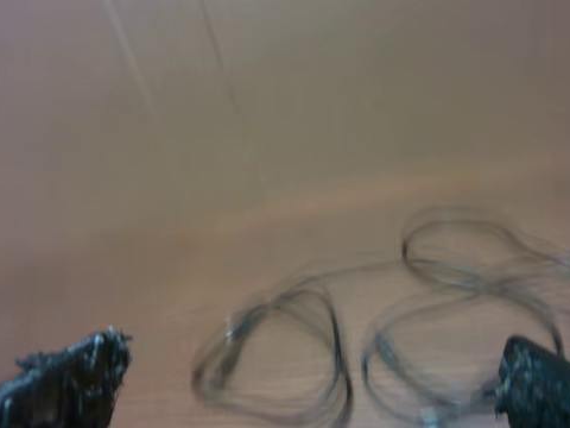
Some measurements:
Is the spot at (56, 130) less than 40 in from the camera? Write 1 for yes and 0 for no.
1
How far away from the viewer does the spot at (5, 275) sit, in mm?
Somewhere near 750 mm.
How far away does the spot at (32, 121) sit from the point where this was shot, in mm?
Maybe 690 mm.
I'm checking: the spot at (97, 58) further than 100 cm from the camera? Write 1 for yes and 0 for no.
0
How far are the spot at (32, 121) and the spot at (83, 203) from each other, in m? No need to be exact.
~0.16 m
